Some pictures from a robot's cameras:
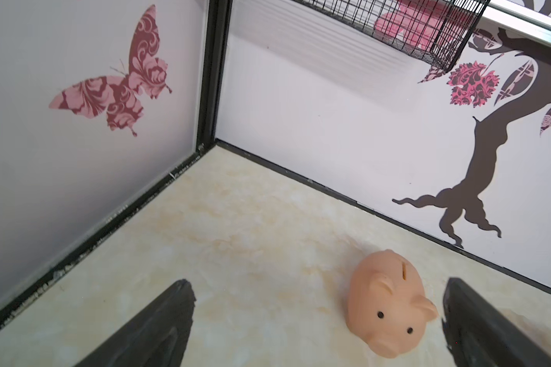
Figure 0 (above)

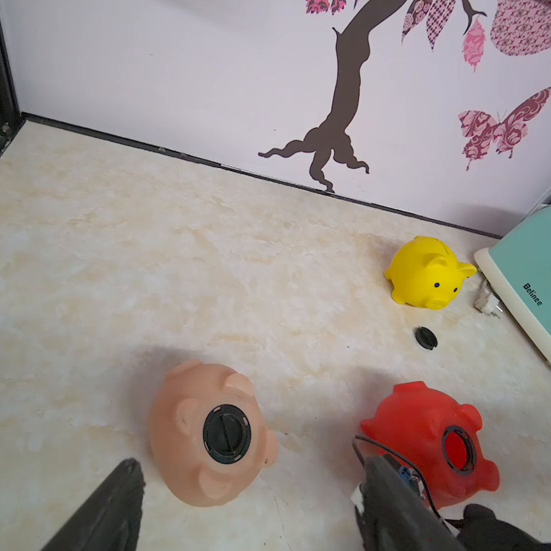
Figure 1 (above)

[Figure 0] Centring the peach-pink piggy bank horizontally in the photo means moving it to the left.
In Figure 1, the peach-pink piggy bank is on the left.
